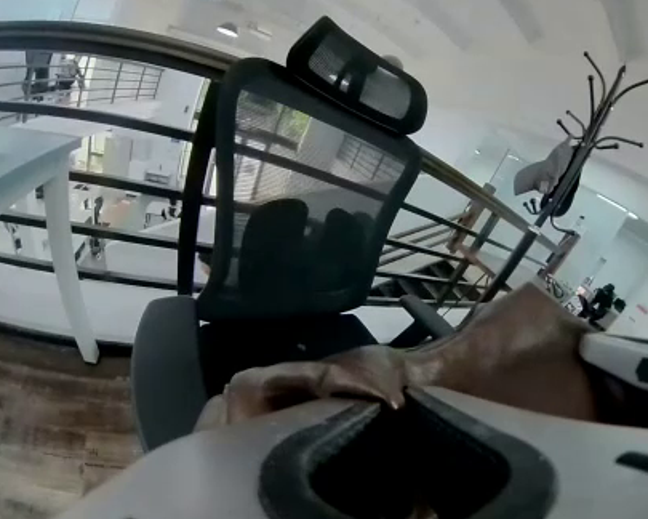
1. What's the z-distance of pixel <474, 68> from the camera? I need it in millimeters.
2798 mm
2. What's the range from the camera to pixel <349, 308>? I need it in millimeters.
727 mm
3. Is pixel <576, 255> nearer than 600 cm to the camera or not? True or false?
true
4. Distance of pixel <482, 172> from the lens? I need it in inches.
124.0 in
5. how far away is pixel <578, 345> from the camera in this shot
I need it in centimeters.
11.2 cm
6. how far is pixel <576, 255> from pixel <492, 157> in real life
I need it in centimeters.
213.8 cm
